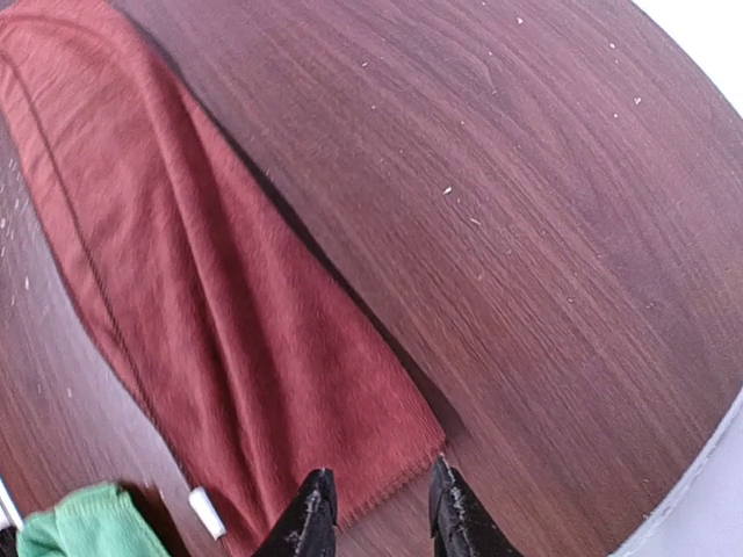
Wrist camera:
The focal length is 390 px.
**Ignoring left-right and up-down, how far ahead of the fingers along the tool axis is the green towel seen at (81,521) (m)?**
0.015 m.

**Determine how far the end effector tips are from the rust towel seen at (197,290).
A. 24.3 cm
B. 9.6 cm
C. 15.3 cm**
C.

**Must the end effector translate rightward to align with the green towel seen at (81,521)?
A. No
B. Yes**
A.

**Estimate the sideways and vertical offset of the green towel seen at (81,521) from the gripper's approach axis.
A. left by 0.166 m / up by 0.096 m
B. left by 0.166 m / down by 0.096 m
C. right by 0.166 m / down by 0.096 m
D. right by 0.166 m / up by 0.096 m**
B.

